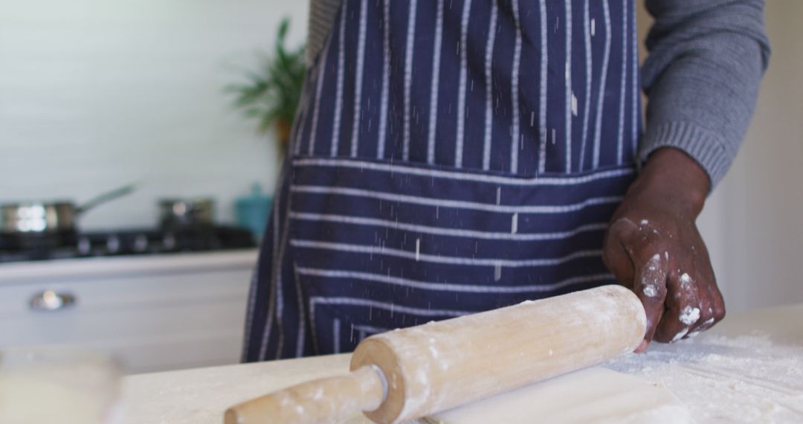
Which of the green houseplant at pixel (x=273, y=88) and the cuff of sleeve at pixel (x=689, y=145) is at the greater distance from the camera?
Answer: The green houseplant
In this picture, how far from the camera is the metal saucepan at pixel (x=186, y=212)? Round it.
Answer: 2.5 m
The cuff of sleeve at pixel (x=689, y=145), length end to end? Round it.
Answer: 0.1 m
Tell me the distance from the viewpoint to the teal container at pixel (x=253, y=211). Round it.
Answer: 2.6 m
